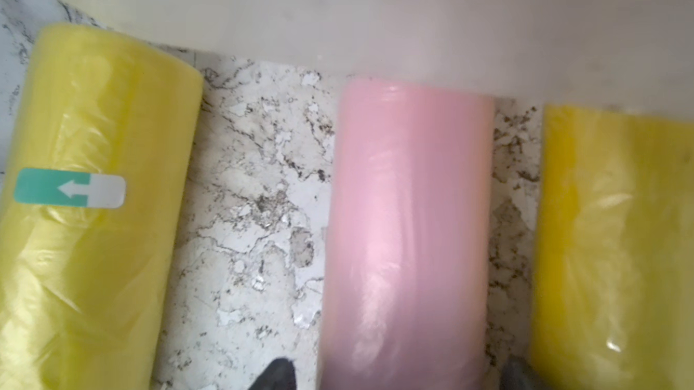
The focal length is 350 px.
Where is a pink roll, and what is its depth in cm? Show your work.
Location: (408, 237)
Endpoints: (324, 286), (485, 296)
Apparent span = √((485 - 324)² + (296 - 286)²) = 161 px
Real span ≈ 4.4 cm
Depth = focal length · real span / apparent span = 350 · 4.4 / 161 = 9.6 cm
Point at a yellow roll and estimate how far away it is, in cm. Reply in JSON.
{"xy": [646, 263], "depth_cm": 7.9}
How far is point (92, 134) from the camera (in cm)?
11.0
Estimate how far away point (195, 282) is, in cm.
14.6
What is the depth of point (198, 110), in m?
0.145
